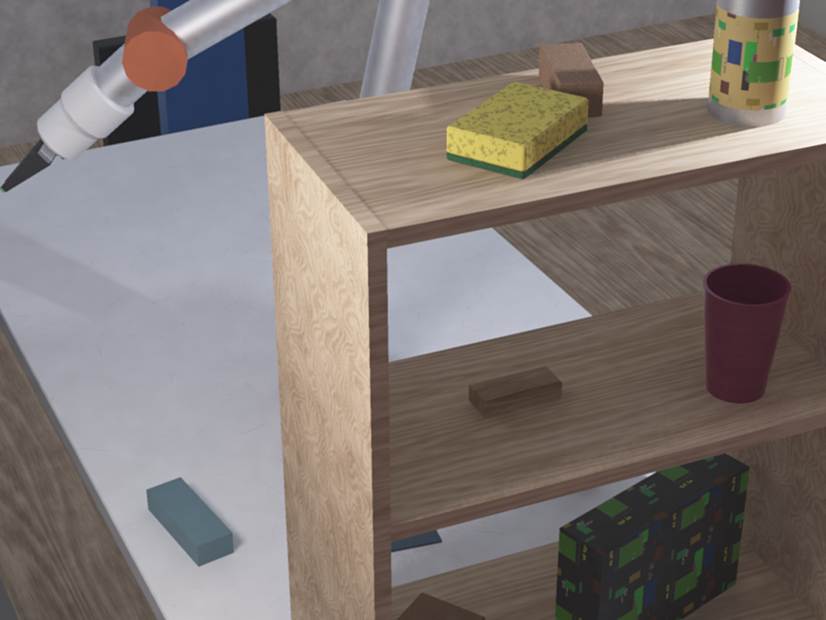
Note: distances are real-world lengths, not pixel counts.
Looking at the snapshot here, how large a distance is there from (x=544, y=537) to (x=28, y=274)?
923mm

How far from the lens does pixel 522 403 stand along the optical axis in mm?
1556

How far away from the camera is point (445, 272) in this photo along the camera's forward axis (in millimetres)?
2395

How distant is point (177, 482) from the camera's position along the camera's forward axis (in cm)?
191.4

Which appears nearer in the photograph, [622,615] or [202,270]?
[622,615]

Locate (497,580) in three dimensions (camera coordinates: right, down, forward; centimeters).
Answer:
(9.0, 28.7, 178.0)

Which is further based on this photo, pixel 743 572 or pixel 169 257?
pixel 169 257

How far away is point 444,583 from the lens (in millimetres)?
1776

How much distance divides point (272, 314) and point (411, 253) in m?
0.26

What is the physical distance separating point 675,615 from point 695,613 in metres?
0.03

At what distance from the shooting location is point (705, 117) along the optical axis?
4.730ft

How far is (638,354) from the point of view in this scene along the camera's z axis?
1639 millimetres

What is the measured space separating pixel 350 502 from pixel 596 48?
4.31 m

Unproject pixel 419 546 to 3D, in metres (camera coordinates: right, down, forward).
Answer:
(0.007, 0.261, 1.854)

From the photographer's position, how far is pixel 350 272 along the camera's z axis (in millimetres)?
1314

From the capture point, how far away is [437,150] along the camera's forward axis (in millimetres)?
1386

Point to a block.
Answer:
(189, 521)

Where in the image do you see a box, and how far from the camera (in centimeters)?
(571, 73), 144.2 centimeters

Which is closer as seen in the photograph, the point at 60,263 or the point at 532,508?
the point at 532,508
